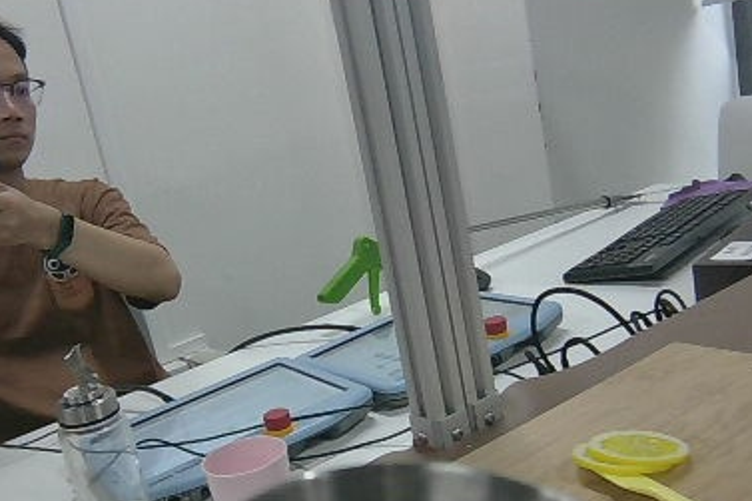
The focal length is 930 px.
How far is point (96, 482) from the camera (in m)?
0.78
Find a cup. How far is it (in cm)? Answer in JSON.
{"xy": [252, 464], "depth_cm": 82.3}
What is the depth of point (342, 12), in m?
0.59
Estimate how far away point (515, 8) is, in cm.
246.0
